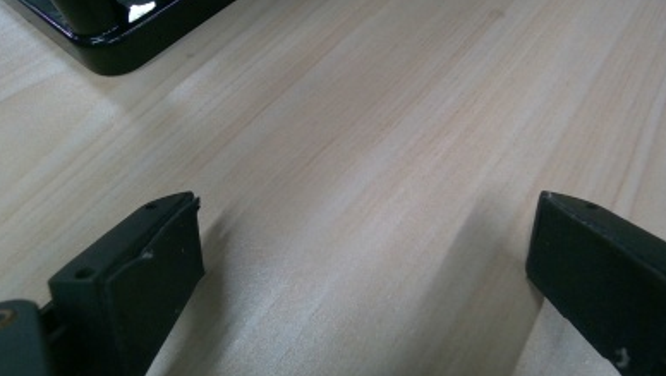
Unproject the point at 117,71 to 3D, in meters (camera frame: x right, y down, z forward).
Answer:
(-0.075, -0.040, 0.127)

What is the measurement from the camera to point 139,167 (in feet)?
0.37

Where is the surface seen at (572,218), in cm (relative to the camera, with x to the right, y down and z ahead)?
(4.8, 0.6, 7.5)

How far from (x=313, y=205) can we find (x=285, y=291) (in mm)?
25

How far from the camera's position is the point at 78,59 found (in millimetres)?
129

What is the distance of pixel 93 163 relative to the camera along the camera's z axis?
0.368 feet

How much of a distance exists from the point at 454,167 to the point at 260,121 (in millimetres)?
63

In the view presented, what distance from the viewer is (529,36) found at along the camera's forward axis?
0.14 meters

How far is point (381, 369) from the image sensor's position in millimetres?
89

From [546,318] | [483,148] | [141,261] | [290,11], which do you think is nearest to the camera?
[141,261]

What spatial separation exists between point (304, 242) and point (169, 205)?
39mm

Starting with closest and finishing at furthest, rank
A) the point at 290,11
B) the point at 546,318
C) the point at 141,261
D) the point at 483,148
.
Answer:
the point at 141,261 < the point at 546,318 < the point at 483,148 < the point at 290,11

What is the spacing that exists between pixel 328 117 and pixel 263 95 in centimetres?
2.4

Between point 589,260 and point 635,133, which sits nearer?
point 589,260

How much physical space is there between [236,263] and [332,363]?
0.04 meters

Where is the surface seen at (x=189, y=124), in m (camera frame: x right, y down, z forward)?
(-0.046, -0.021, 0.120)

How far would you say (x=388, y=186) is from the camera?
11.1 centimetres

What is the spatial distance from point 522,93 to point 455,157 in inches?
1.48

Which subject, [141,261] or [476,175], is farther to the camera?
[476,175]

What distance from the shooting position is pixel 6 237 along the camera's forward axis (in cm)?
10.1

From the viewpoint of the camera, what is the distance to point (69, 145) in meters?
0.12

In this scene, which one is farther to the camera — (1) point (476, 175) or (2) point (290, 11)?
(2) point (290, 11)

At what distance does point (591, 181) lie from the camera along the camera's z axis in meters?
0.11
